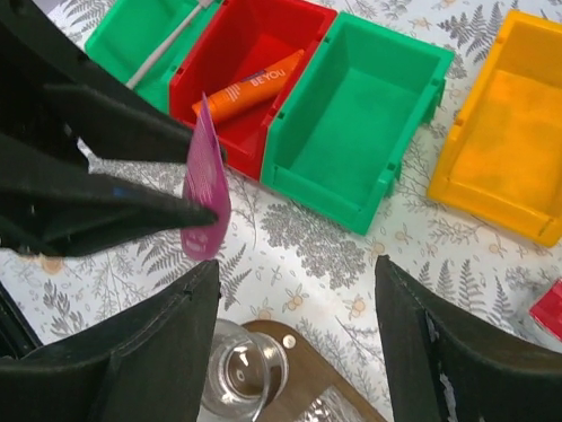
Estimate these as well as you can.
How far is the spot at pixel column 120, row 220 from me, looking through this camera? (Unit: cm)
approx. 22.0 centimeters
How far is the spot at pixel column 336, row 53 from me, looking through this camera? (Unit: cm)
approx. 44.3 centimeters
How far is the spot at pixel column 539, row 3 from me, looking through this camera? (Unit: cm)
approx. 47.0 centimeters
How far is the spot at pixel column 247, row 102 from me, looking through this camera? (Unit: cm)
approx. 48.2 centimeters
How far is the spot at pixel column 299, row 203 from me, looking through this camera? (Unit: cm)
approx. 46.8 centimeters
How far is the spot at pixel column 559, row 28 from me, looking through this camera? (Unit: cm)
approx. 37.6 centimeters
